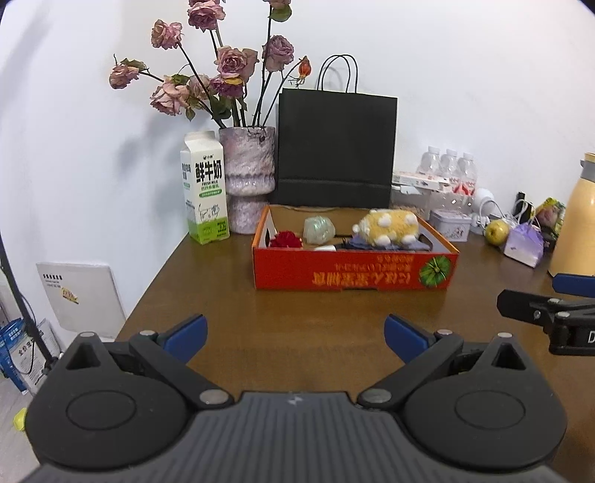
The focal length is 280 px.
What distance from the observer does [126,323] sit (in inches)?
12.73

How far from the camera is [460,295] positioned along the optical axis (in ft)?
1.33

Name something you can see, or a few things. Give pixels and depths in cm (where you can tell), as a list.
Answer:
- milk carton (205, 188): 52.9 cm
- pale green ball (318, 229): 54.9 cm
- black paper bag (337, 149): 56.0 cm
- yellow plush toy (387, 227): 40.8 cm
- yellow jug (575, 219)
- red cardboard box (353, 273): 40.4 cm

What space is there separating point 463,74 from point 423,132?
0.24m

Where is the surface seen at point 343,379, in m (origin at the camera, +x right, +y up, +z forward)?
(0.049, -0.139, 0.266)

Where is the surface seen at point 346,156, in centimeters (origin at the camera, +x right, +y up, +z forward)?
(10.8, 19.7, 56.6)

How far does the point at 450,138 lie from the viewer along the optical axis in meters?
0.65

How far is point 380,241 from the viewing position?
407 millimetres

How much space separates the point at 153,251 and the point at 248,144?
1.496 feet

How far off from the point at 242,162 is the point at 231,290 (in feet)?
0.90

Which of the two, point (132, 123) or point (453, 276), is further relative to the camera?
point (132, 123)

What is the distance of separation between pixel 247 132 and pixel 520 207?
0.90 metres

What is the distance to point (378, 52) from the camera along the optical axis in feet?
1.83

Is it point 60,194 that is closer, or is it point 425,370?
point 425,370

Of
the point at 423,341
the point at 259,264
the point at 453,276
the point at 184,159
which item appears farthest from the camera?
the point at 184,159

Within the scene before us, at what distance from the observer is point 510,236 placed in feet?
1.75

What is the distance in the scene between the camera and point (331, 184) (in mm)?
588

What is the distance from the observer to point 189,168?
1.661 feet
